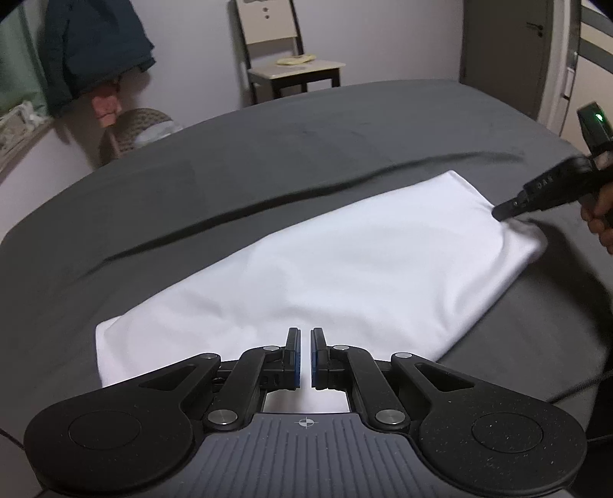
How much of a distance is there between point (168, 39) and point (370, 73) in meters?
1.44

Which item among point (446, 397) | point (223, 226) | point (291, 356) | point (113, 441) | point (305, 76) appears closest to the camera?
point (113, 441)

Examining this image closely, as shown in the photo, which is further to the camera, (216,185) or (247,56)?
(247,56)

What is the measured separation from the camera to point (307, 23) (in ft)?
4.48

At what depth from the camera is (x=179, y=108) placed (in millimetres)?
1456

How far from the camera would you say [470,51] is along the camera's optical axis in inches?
67.86

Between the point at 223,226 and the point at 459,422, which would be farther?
the point at 223,226

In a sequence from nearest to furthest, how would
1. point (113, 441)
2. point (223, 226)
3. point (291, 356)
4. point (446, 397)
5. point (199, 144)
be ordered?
point (113, 441) < point (446, 397) < point (291, 356) < point (223, 226) < point (199, 144)

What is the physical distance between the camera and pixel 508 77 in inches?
61.29

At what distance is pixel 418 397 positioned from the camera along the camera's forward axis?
0.07m

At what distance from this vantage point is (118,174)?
1.622ft

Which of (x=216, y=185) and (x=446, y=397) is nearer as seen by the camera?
(x=446, y=397)

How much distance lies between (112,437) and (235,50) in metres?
1.91

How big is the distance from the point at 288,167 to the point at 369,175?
0.13m

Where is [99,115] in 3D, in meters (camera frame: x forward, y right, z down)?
(0.999, -1.034, -0.748)

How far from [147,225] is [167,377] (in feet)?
1.24

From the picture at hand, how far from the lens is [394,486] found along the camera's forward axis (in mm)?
41

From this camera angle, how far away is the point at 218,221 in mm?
374

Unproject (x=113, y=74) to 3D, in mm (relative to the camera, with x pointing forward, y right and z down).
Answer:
(895, -917, -908)

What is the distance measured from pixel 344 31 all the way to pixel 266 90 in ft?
2.48

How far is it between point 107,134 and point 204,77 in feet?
2.19

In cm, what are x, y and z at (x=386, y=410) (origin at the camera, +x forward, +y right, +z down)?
(6.3, 1.9, 3.5)

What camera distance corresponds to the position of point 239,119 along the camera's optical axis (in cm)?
60.4
